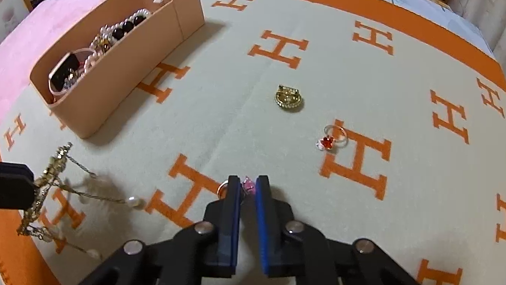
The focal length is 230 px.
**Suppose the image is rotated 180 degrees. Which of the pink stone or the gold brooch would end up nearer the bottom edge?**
The gold brooch.

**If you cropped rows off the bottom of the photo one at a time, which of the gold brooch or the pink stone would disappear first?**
The pink stone.

